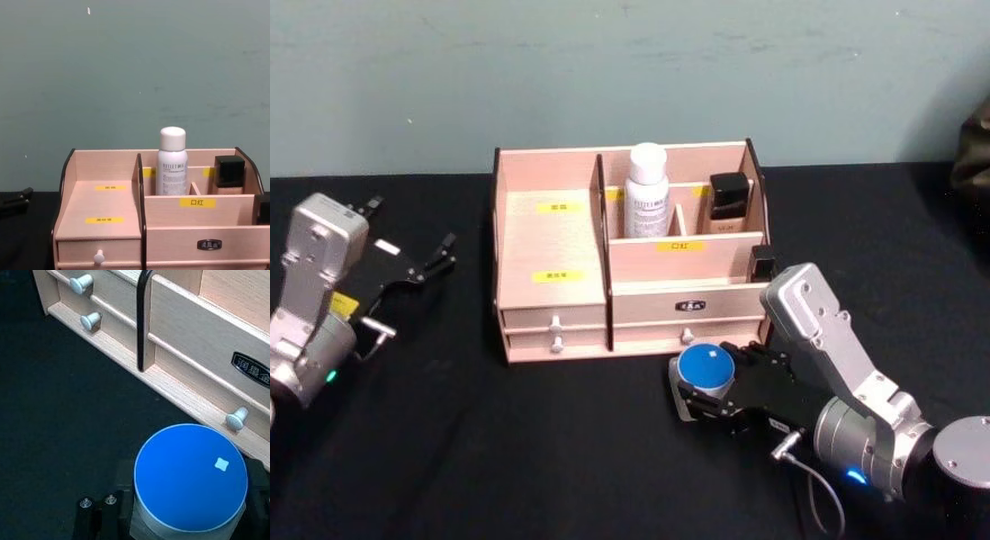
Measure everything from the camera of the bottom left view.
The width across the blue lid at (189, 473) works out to 0.05 m.
